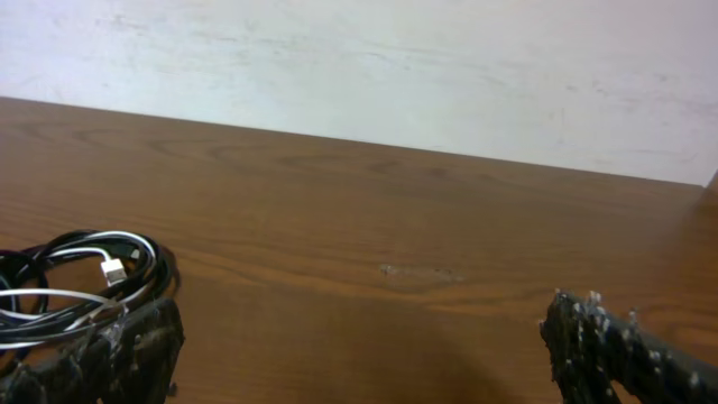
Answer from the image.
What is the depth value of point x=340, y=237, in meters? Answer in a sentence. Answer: Judging by eye, point x=340, y=237 is 0.389 m from the camera.
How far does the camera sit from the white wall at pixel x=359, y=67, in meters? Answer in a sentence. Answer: In camera coordinates, the white wall at pixel x=359, y=67 has a depth of 0.551 m.
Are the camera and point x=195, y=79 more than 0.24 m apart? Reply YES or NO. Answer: YES.
